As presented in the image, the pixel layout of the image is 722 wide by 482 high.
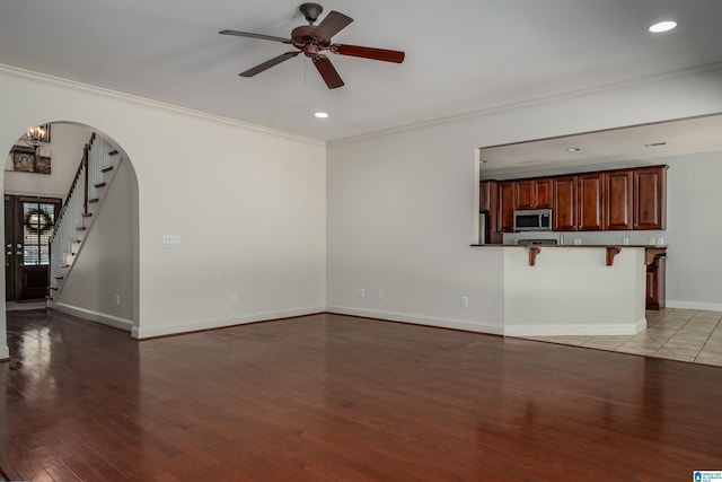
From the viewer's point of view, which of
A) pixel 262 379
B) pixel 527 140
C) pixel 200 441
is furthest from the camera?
pixel 527 140

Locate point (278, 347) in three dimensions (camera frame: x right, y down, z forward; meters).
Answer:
(-0.88, 1.12, 4.73)

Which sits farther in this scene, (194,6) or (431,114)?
(431,114)

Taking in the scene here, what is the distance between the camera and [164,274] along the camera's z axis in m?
5.27

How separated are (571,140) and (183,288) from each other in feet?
18.6

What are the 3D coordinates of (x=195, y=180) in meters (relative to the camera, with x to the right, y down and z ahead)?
(-2.06, -0.76, 5.56)

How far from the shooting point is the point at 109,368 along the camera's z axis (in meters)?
3.93

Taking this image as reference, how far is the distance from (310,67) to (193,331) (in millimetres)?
3451

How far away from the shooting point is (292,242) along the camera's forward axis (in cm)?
669

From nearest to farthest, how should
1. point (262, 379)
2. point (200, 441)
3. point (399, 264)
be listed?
point (200, 441)
point (262, 379)
point (399, 264)

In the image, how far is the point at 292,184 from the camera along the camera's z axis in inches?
264

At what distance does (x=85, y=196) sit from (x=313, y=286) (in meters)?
3.69

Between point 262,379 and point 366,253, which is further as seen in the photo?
point 366,253

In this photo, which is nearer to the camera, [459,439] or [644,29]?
[459,439]

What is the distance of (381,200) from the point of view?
21.2ft

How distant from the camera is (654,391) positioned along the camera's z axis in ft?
10.9

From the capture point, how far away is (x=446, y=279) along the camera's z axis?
5.78m

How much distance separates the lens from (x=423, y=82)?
446 centimetres

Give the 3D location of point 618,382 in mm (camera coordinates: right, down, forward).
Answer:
(2027, 1109, 3516)

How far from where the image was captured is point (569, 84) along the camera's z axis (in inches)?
177

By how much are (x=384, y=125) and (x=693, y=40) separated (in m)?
3.48

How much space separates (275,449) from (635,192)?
24.3ft

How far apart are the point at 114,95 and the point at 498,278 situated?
15.6 feet
